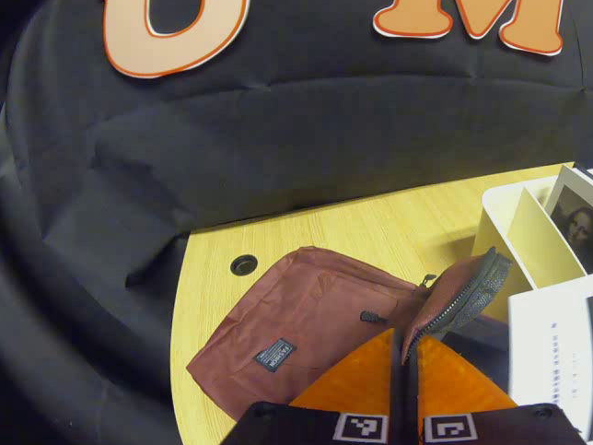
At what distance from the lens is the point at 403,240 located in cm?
51.1

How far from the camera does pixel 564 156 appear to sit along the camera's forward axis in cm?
53.0

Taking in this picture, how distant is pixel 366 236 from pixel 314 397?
1.550 feet

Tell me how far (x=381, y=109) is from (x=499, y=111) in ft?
0.810

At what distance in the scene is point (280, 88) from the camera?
0.396m

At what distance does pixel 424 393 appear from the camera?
3.15 inches

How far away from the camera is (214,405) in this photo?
13.55 inches

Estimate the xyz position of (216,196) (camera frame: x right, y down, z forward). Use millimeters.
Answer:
(-160, -55, 566)

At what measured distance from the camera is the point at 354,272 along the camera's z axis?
0.379m

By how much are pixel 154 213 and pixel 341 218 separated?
0.393m

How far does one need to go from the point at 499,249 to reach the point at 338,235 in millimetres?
308

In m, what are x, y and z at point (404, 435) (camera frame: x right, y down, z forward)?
(0.025, 0.073, 0.062)

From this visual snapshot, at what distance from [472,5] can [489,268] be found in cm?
43.0

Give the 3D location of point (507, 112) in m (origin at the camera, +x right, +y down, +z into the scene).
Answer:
(0.394, -0.253, 0.426)

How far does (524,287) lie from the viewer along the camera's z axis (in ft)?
0.825

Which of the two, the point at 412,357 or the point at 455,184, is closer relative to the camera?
the point at 412,357

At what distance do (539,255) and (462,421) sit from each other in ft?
1.297

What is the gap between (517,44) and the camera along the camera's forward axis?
0.976ft

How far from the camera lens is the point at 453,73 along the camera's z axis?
1.202ft

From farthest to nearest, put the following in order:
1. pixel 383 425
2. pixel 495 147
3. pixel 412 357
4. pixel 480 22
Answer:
pixel 495 147, pixel 480 22, pixel 412 357, pixel 383 425

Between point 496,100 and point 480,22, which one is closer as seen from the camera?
point 480,22

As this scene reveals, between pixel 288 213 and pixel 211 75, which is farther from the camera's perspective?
pixel 288 213

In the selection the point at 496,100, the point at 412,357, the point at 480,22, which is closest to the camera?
the point at 412,357
